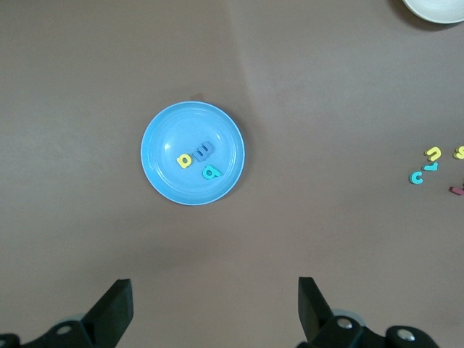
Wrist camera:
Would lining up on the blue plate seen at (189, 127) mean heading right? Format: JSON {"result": false}
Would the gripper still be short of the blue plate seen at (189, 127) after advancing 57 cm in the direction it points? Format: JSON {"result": false}
